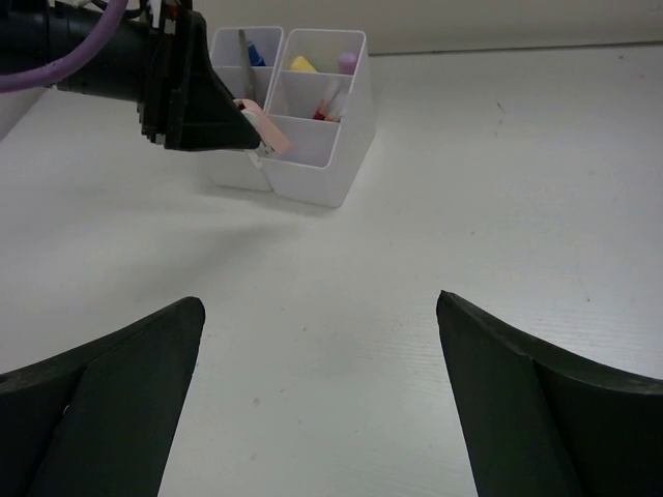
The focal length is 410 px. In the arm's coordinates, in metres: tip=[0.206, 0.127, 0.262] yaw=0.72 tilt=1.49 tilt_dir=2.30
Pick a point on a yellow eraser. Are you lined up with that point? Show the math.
Yellow eraser: pixel (300, 64)
Spot straight below the gripper: (387, 438)
Offset right in the image ≈ -0.054 m
Offset up in the image ≈ 0.375 m
Image right, in the arm's axes = (cos(yaw), sin(yaw)) = (cos(0.72), sin(0.72)) = (0.752, 0.659)
Image up, in the arm's axes = (-sin(yaw), cos(yaw)) = (-0.659, 0.752)
Move = offset right × image right + offset up × image up = -0.054 × (0.752, 0.659) + 0.375 × (-0.659, 0.752) = (-0.288, 0.246) m
New position = tip + move = (0.206, 0.127) + (-0.288, 0.246) = (-0.082, 0.373) m
Length of the move = √((-0.288)² + 0.246²) = 0.379 m
Lined up (within 0.02 m)? 0.379 ≥ 0.02, so no
